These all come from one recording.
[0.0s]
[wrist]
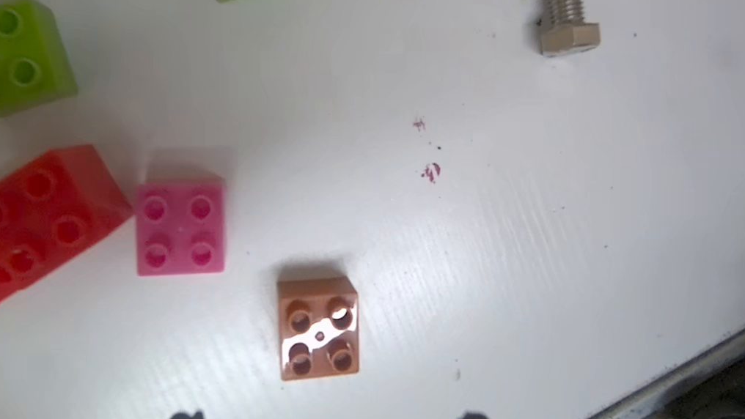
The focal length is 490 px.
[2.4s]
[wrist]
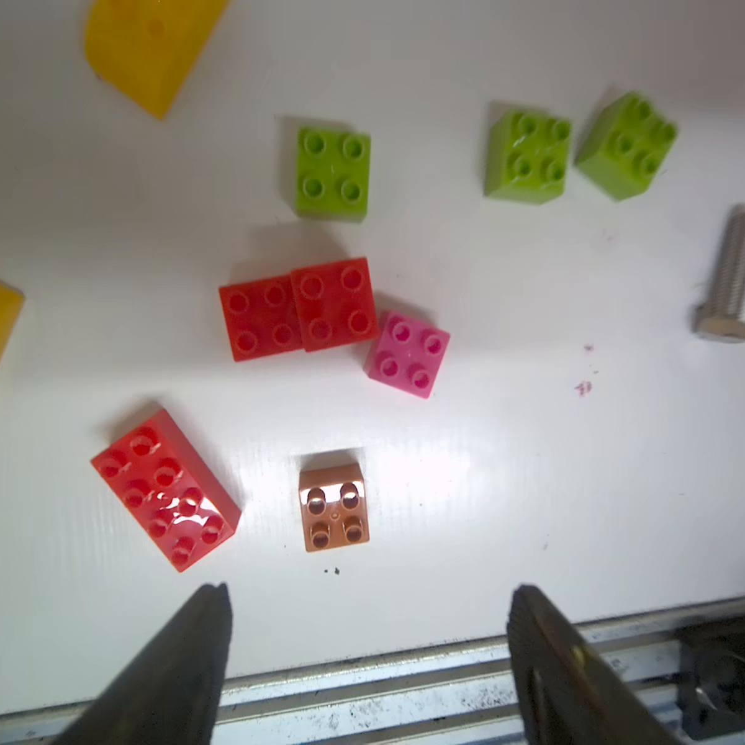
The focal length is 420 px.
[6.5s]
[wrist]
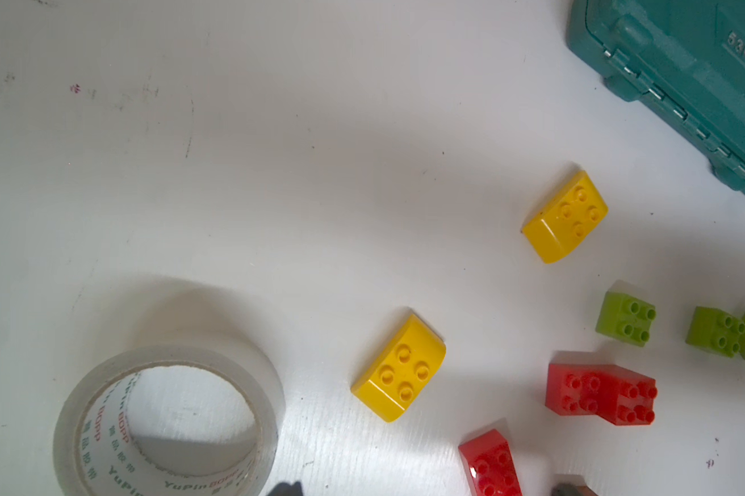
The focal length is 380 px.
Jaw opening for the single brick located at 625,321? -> I'd say 37 millimetres.
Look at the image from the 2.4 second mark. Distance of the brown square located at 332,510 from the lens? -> The camera is 199 millimetres from the brown square located at 332,510.
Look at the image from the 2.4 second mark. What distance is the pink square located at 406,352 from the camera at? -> About 189 millimetres.
